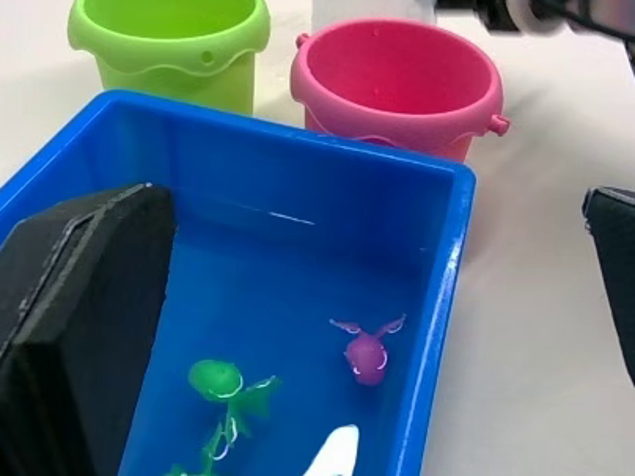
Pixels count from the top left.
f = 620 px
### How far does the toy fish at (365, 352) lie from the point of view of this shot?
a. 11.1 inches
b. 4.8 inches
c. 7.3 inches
a. 11.1 inches

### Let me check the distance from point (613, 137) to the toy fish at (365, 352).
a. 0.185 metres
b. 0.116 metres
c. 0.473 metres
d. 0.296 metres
d. 0.296 metres

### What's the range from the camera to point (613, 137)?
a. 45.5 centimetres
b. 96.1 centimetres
a. 45.5 centimetres

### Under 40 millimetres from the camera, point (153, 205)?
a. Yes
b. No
b. No

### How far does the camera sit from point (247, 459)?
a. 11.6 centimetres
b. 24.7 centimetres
b. 24.7 centimetres

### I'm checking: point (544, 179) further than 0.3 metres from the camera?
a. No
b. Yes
b. Yes

